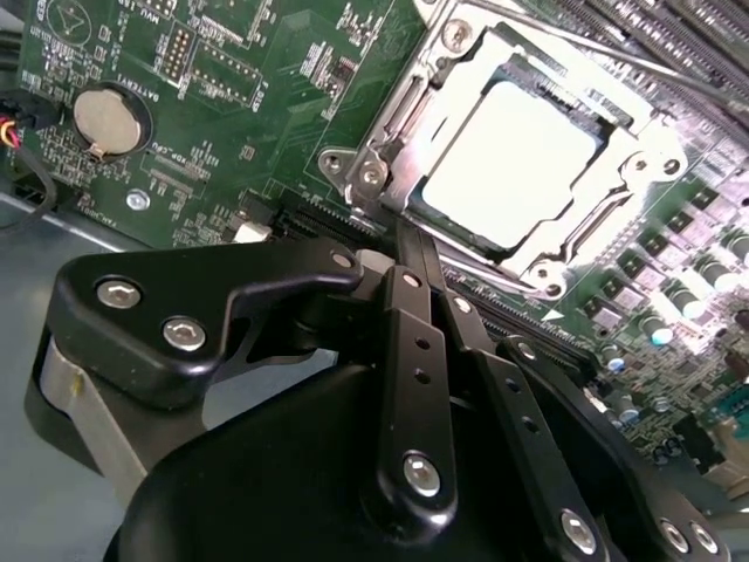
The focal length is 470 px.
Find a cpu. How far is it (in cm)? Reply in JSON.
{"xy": [508, 164], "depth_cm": 14.1}
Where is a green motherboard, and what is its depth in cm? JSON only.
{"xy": [235, 69], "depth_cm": 13.8}
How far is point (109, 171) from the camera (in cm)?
15.6
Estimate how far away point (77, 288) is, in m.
0.069
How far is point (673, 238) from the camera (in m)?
0.159
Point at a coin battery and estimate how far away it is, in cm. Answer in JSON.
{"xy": [108, 121], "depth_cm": 14.1}
